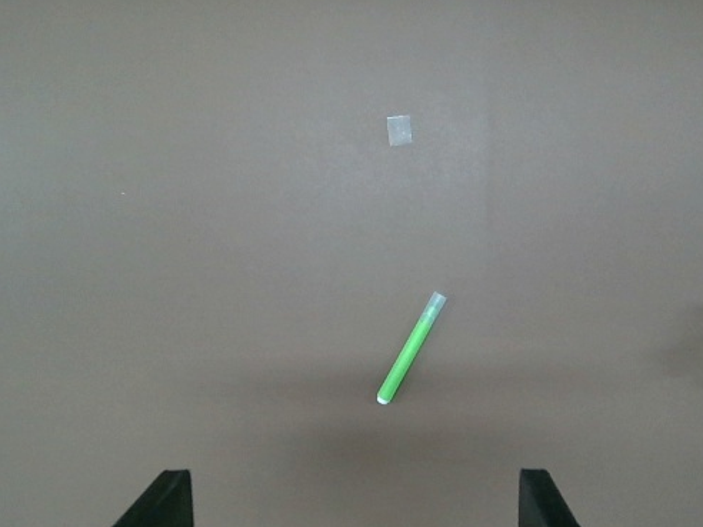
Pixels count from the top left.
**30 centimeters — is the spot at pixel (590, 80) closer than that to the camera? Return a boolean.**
false

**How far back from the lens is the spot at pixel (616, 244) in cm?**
It's 55.5 centimeters away.

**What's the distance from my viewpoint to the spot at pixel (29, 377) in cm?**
Approximately 62.9 centimeters.

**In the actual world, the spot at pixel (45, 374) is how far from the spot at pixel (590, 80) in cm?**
Looks like 66.2 centimeters.

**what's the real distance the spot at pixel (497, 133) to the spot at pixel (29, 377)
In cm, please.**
The distance is about 57.1 centimeters.

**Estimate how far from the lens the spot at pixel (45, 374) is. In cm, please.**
It's about 62.7 centimeters away.

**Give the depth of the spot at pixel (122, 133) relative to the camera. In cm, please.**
I'd say 60.6 centimeters.

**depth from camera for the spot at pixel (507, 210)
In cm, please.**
Its depth is about 56.6 centimeters.

